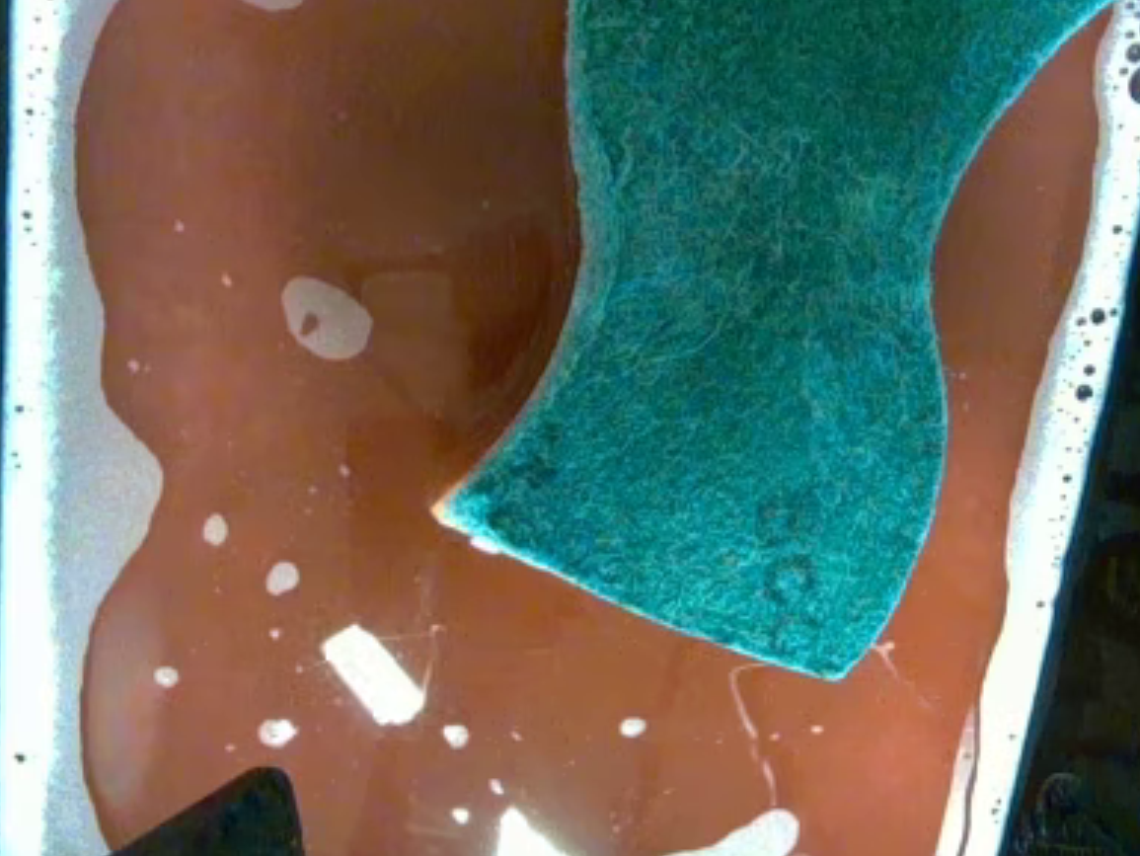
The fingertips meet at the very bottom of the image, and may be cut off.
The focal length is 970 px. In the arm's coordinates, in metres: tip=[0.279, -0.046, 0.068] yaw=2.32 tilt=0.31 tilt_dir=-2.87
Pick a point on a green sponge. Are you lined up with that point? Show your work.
Green sponge: at (706, 84)
Going straight down, the gripper lands at: (599, 610)
Gap right in the picture: about 0.012 m
Gap up in the picture: about 0.080 m
Picture right, in the arm's axes = (cos(yaw), sin(yaw)) = (cos(2.32), sin(2.32)) = (-0.681, 0.732)
Picture up, in the arm's axes = (-sin(yaw), cos(yaw)) = (-0.732, -0.681)
Move = gap right * picture right + gap up * picture up = 0.012 * (-0.681, 0.732) + 0.080 * (-0.732, -0.681) = (-0.067, -0.046) m
Goal = tip + move = (0.279, -0.046) + (-0.067, -0.046) = (0.212, -0.092) m
Distance to move = sqrt((-0.067)^2 + (-0.046)^2) = 0.081 m
Lined up (within 0.02 m)? 0.081 >= 0.02, so no
